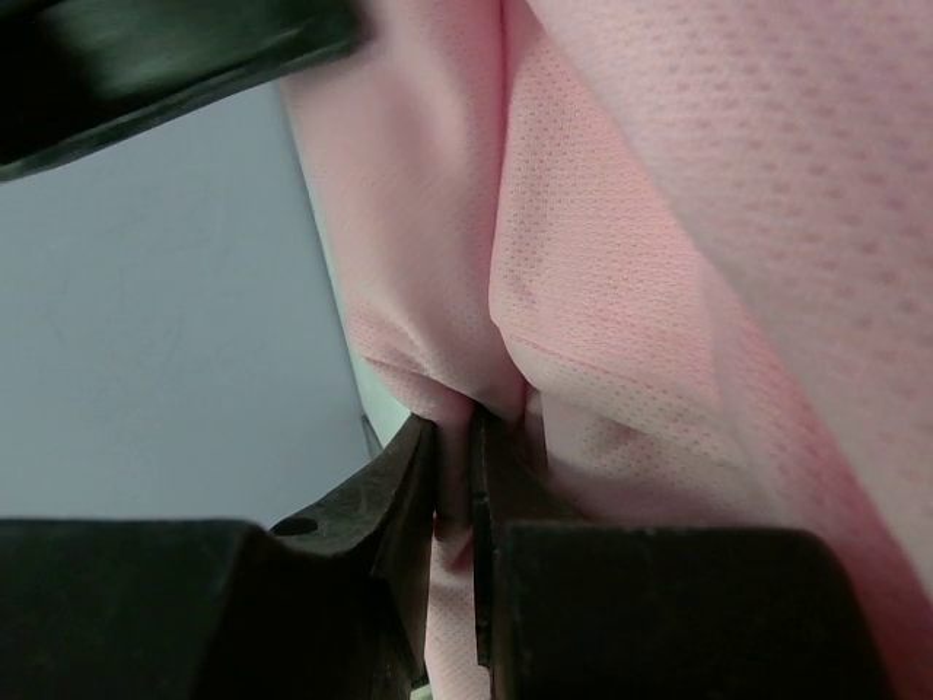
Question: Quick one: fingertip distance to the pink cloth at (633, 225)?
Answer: 7.7 centimetres

